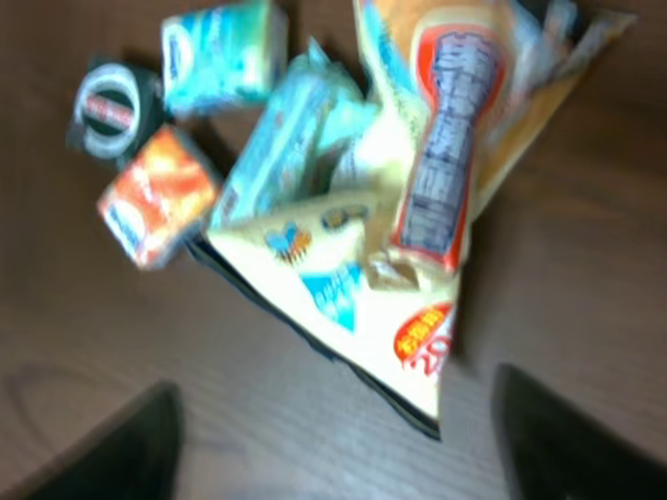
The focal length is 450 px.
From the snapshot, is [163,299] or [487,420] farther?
[163,299]

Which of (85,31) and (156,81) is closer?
(156,81)

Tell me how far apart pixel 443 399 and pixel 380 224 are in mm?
114

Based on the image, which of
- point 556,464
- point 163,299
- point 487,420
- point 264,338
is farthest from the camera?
point 163,299

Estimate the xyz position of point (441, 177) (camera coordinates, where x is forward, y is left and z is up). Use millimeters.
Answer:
(156, -37, 25)

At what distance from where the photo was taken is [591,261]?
213 mm

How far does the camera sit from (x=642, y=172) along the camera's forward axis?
206mm

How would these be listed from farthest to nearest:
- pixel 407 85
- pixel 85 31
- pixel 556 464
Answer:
pixel 85 31 > pixel 407 85 > pixel 556 464

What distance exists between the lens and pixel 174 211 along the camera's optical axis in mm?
265

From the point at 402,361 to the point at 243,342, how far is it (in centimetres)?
13.1

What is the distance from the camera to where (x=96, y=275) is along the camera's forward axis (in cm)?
32.1

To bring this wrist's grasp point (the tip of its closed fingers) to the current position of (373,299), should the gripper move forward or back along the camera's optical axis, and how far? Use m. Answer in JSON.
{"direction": "forward", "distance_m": 0.067}

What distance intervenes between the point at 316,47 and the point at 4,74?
28.1 centimetres

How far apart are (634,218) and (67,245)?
358 millimetres

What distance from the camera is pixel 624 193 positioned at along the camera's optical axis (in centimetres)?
20.8

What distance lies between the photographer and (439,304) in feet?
0.540

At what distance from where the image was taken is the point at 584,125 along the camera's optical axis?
0.215 m

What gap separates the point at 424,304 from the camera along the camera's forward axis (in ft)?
0.535

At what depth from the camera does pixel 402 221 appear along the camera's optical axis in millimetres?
161

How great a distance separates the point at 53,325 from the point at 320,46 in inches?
10.98

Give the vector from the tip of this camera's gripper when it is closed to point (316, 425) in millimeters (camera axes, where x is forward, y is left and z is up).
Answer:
(166, 9, -67)

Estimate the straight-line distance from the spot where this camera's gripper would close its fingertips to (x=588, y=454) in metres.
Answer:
0.049

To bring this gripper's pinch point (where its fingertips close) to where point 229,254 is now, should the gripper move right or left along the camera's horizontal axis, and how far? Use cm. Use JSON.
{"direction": "left", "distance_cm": 4.1}

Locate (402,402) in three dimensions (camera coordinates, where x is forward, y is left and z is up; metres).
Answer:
(0.193, -0.029, -0.065)

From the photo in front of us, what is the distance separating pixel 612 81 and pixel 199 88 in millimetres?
213

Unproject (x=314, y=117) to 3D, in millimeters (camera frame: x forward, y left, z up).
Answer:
(216, 9, 64)

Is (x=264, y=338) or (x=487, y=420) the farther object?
(x=264, y=338)
